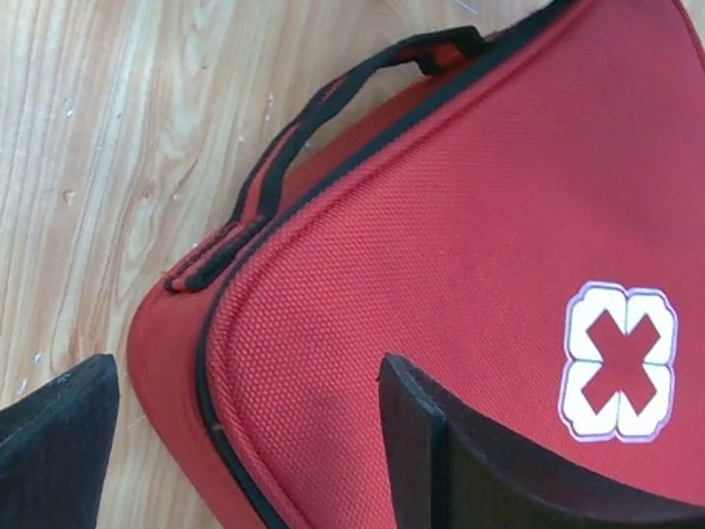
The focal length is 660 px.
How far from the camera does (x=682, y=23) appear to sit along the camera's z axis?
0.904ft

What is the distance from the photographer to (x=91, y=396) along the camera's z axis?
0.12 metres

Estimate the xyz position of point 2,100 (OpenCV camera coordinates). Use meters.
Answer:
(-0.126, -0.059, 0.225)

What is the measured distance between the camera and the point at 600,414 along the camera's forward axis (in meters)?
0.23

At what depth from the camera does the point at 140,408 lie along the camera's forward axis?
0.804 ft

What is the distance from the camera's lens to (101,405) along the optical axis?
13.0cm

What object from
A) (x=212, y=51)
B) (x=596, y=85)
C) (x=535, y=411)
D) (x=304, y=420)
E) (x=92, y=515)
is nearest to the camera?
(x=92, y=515)

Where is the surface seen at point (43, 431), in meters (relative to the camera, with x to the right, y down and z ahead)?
(-0.048, 0.026, 0.096)

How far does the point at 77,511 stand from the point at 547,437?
0.499ft

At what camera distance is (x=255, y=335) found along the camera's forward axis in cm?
16.6

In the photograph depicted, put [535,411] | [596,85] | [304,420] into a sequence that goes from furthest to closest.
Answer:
[596,85]
[535,411]
[304,420]

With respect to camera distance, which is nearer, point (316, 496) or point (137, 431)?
point (316, 496)

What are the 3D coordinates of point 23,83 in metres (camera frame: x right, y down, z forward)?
(-0.121, -0.066, 0.230)

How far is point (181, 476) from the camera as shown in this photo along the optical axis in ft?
0.83

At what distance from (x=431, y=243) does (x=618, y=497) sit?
0.412ft

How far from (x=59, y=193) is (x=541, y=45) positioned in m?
0.18

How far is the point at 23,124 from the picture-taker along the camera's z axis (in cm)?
22.9

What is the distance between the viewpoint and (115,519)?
0.24 m

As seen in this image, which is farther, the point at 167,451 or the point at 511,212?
the point at 167,451

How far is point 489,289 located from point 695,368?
0.11 meters

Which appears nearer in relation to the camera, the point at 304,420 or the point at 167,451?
the point at 304,420

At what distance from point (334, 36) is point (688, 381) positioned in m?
0.20

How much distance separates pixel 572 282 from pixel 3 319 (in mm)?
196
